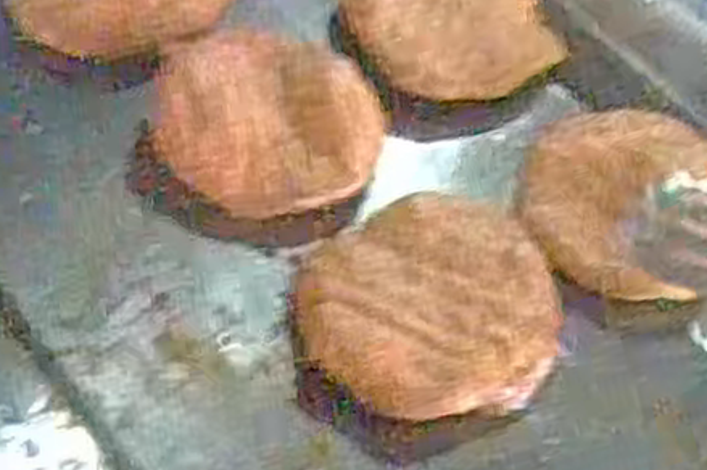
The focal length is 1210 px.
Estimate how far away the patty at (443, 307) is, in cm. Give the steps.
Opposite edges: (290, 307), (561, 307)
Physical size ≈ 10.9 cm
Size in pixels = 561 − 290 = 271 px
Distance = focal length × physical size ÷ size in pixels = 1210 × 10.9 ÷ 271 = 48.7 cm
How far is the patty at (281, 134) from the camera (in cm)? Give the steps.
Opposite edges: (147, 122), (387, 122)
Physical size ≈ 10.5 cm
Size in pixels = 387 − 147 = 240 px
Distance = focal length × physical size ÷ size in pixels = 1210 × 10.5 ÷ 240 = 52.9 cm
